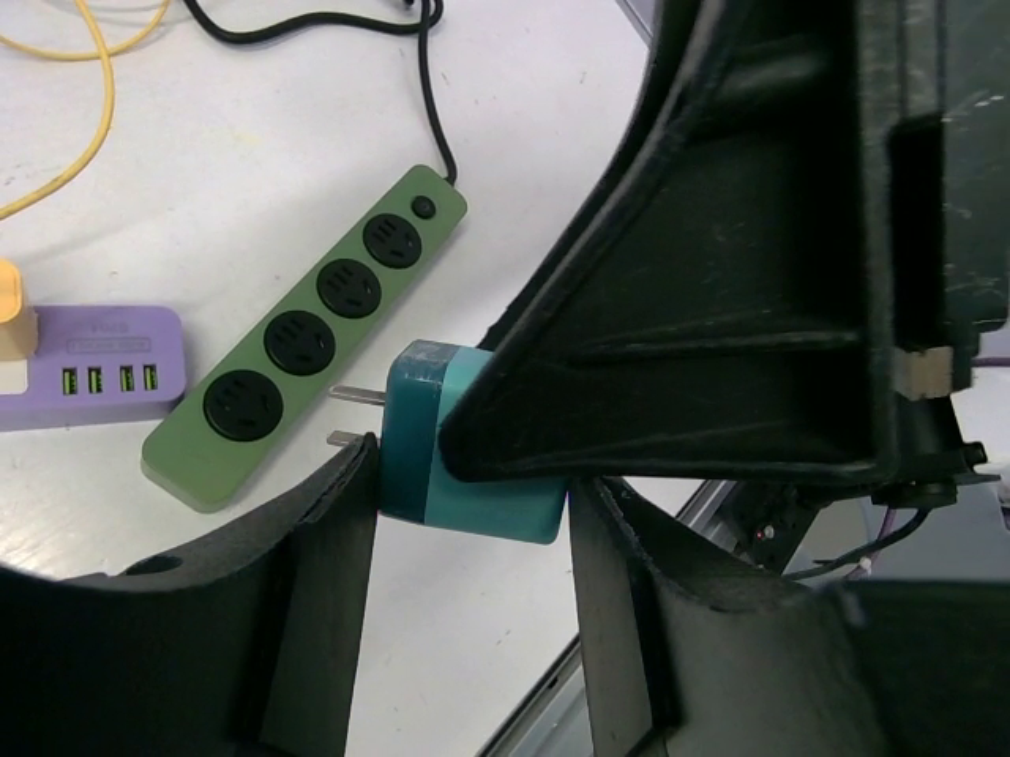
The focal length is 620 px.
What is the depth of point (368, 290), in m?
0.36
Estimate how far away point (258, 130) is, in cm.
38.6
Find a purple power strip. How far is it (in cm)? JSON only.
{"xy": [106, 363], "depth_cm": 27.8}
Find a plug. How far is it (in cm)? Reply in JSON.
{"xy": [430, 377], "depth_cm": 13.6}
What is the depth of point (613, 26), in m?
0.61
